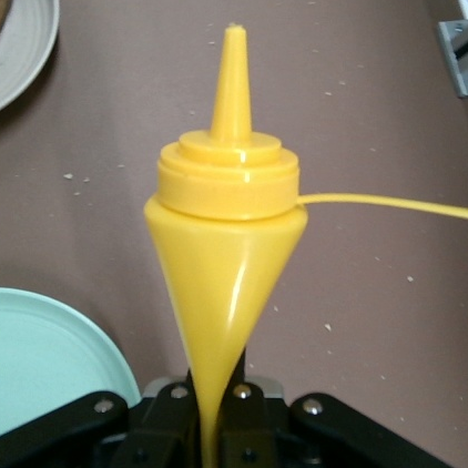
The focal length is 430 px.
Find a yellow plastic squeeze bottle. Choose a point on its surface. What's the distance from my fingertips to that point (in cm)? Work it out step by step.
Where the fingertips would meet: pixel (224, 361), depth ≈ 16.4 cm
Yellow plastic squeeze bottle: pixel (225, 219), depth ≈ 10.2 cm
Ahead = object depth − fingertip depth = 10.2 − 16.4 = -6.2 cm
Right of the fingertips ≈ 0.4 cm
Down from the fingertips ≈ -5.6 cm
Distance = √(ahead² + right² + down²) = √((-6.2)² + 0.4² + (-5.6)²) = 8.4 cm
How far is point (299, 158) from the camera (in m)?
0.368
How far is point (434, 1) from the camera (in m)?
0.441
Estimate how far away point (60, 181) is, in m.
0.314
